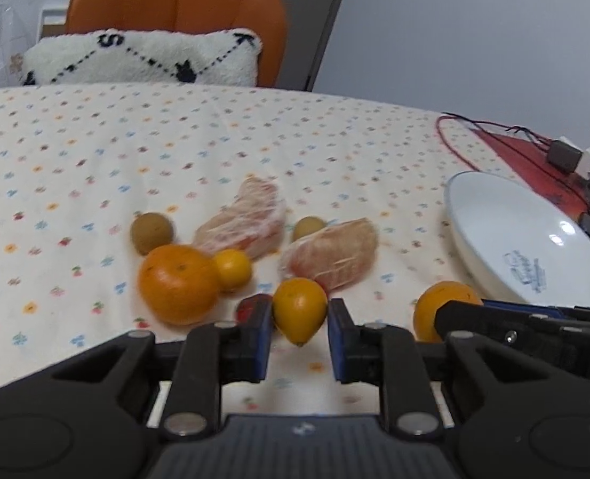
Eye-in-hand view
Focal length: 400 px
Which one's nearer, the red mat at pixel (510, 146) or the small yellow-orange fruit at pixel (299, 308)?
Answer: The small yellow-orange fruit is in front.
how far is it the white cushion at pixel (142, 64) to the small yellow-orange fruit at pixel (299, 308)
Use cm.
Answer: About 64.6 centimetres apart.
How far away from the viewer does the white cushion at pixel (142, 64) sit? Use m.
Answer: It's roughly 0.624 metres from the lens.
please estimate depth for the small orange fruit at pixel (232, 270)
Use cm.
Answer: That's 21.9 centimetres.
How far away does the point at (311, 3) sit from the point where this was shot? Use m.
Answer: Depth: 1.672 metres.
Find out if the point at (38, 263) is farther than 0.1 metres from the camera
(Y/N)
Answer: Y.
